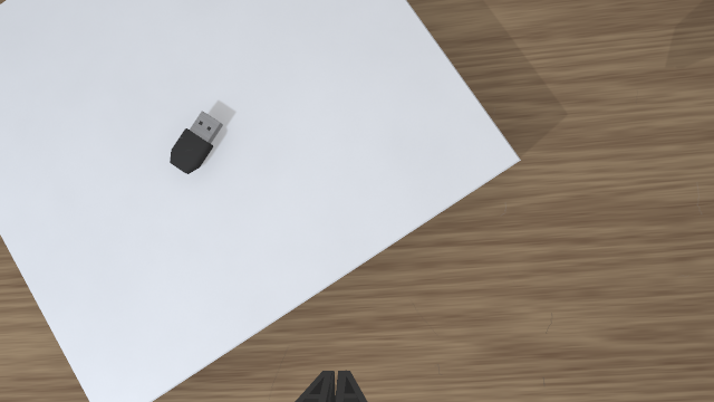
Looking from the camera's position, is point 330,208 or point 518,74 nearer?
point 330,208

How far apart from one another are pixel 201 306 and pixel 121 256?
5.1cm

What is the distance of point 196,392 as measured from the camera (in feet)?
0.840

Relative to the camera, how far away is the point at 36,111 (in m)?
0.251

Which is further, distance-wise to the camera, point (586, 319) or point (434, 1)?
point (434, 1)

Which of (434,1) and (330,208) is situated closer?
(330,208)

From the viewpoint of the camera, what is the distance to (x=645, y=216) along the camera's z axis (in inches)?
9.44

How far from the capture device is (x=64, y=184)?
246 mm

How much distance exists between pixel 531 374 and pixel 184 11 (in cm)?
26.8

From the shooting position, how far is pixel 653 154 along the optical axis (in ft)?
0.794

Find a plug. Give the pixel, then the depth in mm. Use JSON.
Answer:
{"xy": [194, 143], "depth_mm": 231}

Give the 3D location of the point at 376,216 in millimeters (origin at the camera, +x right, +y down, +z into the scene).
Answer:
(10, 8, 228)

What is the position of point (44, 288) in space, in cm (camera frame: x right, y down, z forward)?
(-16.6, 4.7, 24.2)

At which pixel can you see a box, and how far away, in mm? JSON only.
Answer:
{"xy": [270, 187], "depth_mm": 234}

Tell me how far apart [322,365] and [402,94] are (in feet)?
0.498

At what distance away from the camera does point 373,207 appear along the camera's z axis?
0.748 ft

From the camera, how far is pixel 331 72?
0.236 metres

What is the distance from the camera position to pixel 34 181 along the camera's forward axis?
0.247 meters

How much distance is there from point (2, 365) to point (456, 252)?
0.896ft
